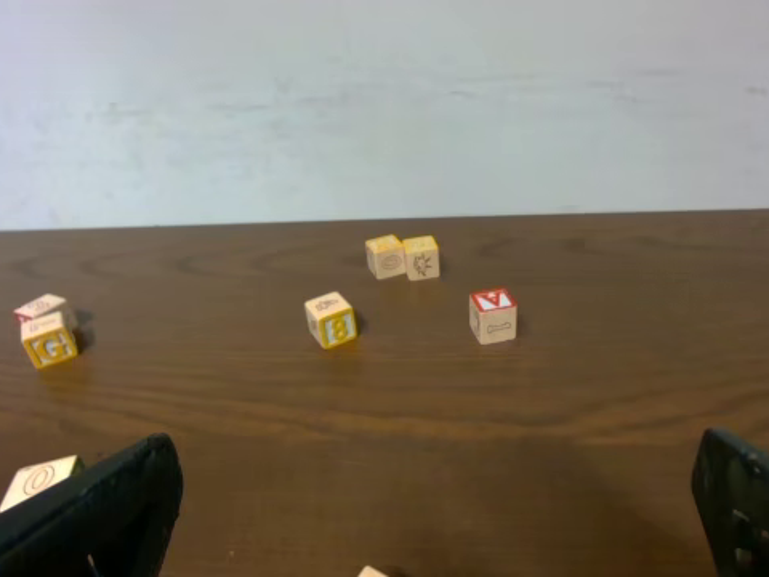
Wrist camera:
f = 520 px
Query: For alignment with the pale block at [34, 475], would you move the gripper left or right?
Result: I'm going with left.
Query: how much further forward from the jaw tips to the pale block at [34, 475]
Answer in cm.
Result: Estimated 13.9 cm.
